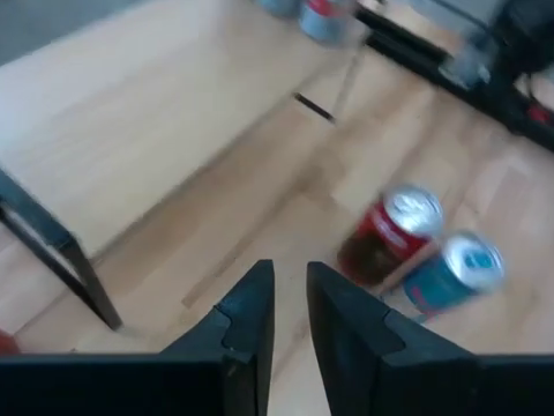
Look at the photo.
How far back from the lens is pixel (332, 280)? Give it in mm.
90 millimetres

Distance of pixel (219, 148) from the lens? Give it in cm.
30.5 centimetres

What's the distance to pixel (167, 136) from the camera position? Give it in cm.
30.2 centimetres

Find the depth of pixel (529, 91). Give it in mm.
644 millimetres

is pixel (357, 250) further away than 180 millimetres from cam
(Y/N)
Y

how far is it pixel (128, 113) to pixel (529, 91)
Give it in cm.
65.1 centimetres

